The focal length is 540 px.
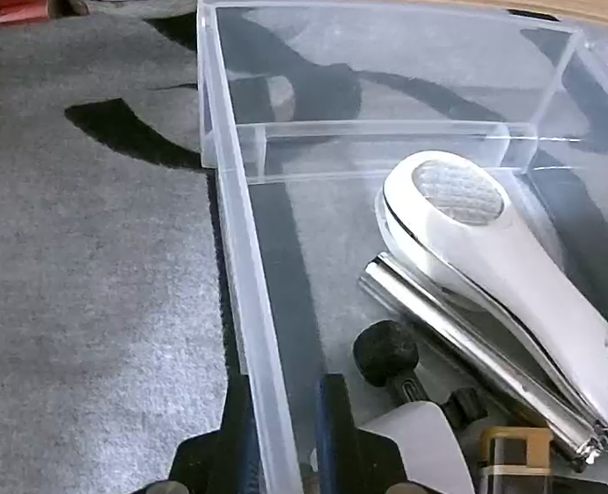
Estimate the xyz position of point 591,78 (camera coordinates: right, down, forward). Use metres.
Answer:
(0.126, -0.074, 0.204)

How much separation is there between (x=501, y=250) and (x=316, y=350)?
0.240 ft

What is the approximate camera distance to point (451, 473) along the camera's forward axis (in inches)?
5.18

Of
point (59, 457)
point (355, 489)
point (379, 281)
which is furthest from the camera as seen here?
point (379, 281)

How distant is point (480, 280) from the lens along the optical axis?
0.177 metres

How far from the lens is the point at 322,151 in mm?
229

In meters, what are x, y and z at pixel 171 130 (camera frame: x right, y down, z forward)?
(-0.058, -0.051, 0.227)

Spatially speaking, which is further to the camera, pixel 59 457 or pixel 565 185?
pixel 565 185

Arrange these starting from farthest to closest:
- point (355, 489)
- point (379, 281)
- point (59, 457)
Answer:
point (379, 281)
point (59, 457)
point (355, 489)

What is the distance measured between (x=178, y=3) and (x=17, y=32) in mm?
84

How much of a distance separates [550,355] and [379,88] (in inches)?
4.86

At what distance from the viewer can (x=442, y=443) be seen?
13.6 cm

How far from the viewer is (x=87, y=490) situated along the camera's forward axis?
136mm

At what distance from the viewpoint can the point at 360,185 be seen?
0.743ft

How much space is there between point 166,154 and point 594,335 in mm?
180

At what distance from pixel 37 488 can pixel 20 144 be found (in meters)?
0.147

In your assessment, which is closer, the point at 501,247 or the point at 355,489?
the point at 355,489

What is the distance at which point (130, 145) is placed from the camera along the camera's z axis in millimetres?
219

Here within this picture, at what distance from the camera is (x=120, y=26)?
0.246 meters

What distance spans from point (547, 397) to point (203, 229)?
5.38 inches

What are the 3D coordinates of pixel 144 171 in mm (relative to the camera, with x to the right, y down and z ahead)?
(-65, -31, 212)

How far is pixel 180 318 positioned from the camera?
0.572ft

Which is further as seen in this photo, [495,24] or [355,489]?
[495,24]
